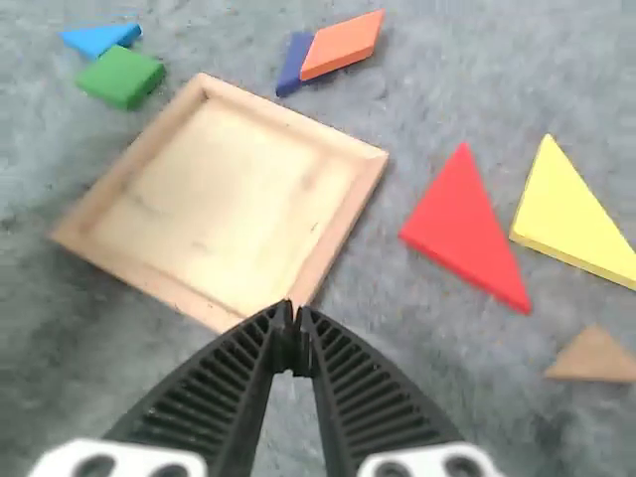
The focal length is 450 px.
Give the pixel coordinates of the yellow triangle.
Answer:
[576, 213]

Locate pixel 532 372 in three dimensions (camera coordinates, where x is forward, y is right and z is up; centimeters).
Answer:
(19.5, 9.4, -6.0)

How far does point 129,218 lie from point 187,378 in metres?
0.156

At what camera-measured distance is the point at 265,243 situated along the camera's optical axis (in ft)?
0.734

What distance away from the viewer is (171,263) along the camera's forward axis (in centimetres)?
21.9

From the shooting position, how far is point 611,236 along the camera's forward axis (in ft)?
0.714

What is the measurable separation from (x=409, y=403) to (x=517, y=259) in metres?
0.155

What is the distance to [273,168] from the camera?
0.243 meters

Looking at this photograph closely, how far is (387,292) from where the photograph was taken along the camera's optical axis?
0.212 meters

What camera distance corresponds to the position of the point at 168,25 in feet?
0.983

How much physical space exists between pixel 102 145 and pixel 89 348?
0.378 ft

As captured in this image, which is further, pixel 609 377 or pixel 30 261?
pixel 30 261

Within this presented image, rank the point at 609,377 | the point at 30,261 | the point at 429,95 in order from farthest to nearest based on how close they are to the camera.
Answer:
the point at 429,95
the point at 30,261
the point at 609,377

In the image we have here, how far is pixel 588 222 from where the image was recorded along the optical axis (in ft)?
0.729

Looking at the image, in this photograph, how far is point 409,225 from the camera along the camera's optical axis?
0.737 feet

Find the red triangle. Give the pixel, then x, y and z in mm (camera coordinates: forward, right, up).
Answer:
(462, 234), at (222, 73, -1)

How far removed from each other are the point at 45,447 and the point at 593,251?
0.256 m

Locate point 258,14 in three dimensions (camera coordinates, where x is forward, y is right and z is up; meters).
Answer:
(0.302, -0.036, 0.146)

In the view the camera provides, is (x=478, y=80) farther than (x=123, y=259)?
Yes
